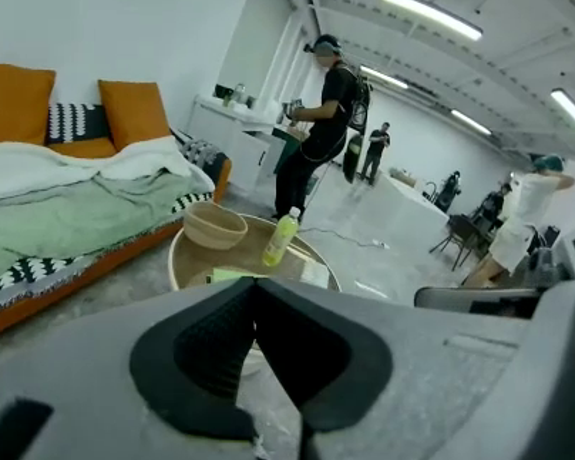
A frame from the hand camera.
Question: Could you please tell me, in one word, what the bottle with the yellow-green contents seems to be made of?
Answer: Plastic

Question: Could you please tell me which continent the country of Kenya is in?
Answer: Kenya is in Africa.

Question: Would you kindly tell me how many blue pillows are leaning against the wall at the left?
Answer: The plain pillows at the left are orange, not blue.

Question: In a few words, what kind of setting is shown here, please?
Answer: A large, white-walled indoor space

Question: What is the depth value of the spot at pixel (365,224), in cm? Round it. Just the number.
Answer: 291

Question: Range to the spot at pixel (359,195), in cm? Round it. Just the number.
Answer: 409

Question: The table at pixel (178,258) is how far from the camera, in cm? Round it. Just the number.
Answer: 60

